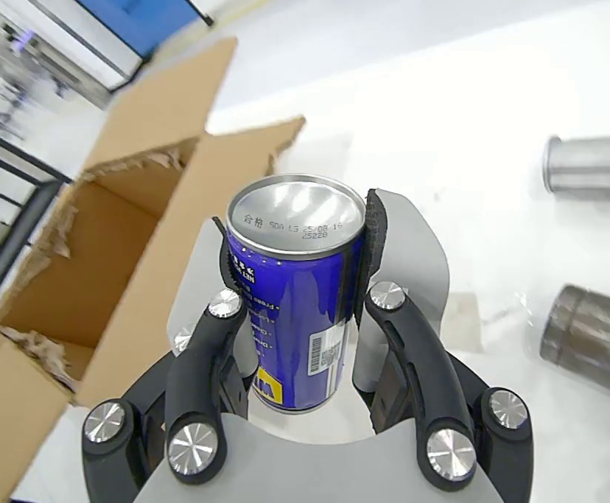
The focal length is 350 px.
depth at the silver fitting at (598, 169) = 236 millimeters
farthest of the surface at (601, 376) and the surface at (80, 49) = the surface at (80, 49)
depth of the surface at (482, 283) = 285 millimeters
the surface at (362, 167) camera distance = 422 millimeters
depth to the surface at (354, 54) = 1764 millimeters
